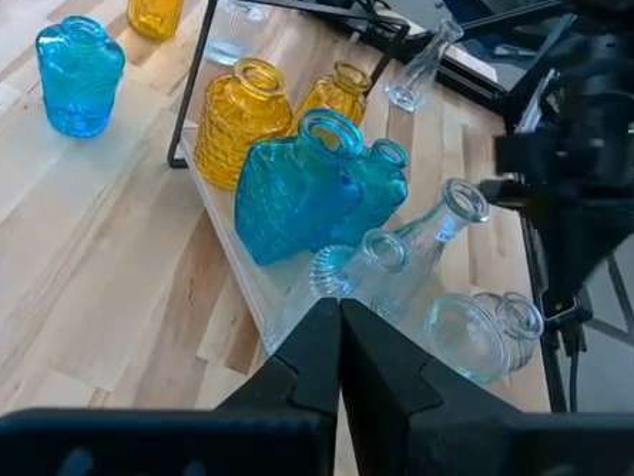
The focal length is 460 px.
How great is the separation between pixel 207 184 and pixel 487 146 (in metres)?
0.53

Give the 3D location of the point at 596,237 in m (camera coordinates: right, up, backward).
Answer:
(0.210, 0.001, -0.353)

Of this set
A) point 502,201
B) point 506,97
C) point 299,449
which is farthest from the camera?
point 506,97

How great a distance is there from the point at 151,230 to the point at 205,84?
229 millimetres

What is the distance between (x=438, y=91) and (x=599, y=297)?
1.96m

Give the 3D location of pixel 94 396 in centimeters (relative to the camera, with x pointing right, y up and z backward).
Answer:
(-15.3, -10.9, -31.0)

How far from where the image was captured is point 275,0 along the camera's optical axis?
1.168 feet

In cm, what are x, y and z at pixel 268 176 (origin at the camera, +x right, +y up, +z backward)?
(-3.4, 4.2, -31.5)

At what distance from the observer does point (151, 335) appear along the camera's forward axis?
0.35 metres

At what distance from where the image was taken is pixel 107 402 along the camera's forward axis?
0.31m

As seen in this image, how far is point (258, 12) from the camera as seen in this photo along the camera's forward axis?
2.194 ft

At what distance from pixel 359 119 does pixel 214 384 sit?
25.4 centimetres

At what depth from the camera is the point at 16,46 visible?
45.6 cm

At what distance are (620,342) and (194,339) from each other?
92.37 inches

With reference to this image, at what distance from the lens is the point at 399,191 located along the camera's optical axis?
36.1 centimetres

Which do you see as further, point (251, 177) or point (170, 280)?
point (170, 280)

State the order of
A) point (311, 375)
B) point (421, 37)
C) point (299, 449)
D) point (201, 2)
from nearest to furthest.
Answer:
point (299, 449), point (311, 375), point (201, 2), point (421, 37)

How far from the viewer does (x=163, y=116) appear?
48.9 cm

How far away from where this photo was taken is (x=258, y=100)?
34.8cm

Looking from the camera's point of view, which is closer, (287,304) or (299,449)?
(299,449)

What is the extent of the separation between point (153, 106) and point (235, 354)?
0.29 meters

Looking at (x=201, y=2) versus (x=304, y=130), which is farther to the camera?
(x=201, y=2)

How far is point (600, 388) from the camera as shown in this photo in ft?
6.24
